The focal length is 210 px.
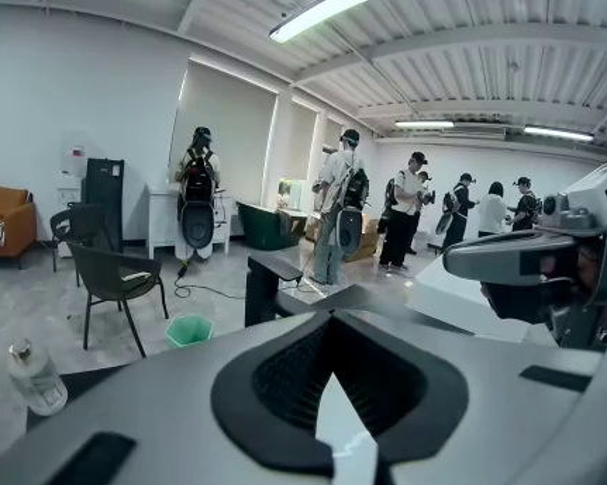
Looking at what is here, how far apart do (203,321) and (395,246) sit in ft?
10.02

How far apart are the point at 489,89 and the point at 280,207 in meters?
3.97

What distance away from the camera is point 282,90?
3034 mm

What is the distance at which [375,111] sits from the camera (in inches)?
143.32

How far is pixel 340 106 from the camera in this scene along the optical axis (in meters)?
3.62

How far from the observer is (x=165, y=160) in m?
2.34

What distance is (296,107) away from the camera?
11.161 feet

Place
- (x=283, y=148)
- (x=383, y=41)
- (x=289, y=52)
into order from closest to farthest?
(x=383, y=41)
(x=289, y=52)
(x=283, y=148)

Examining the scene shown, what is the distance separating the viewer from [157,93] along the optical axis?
194.2 cm

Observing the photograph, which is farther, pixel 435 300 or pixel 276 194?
pixel 276 194

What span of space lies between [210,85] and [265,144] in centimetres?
126.8

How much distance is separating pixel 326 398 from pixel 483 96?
13.254 feet

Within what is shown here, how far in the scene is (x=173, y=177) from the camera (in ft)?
8.36

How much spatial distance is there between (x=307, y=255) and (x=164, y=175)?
2251mm

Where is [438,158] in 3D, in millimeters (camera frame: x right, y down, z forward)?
(3069, -1863, 3990)

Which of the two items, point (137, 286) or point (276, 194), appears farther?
point (276, 194)

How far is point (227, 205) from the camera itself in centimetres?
262.9

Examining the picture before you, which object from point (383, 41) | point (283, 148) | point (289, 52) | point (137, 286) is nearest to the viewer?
point (137, 286)

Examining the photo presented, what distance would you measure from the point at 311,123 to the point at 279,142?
0.96 metres

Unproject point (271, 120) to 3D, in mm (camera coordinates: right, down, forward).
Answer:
(-588, -2048, 3210)

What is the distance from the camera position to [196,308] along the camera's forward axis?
162.4 centimetres

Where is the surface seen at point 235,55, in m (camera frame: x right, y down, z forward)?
(-0.991, -2.468, 2.159)

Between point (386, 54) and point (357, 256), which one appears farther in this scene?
point (357, 256)
